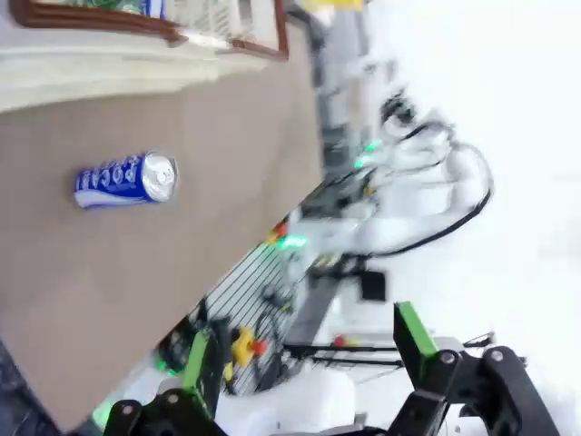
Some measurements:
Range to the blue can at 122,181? I'd say 0.29m.
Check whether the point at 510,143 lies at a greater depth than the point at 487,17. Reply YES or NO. YES
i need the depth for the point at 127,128 0.40m from the camera.
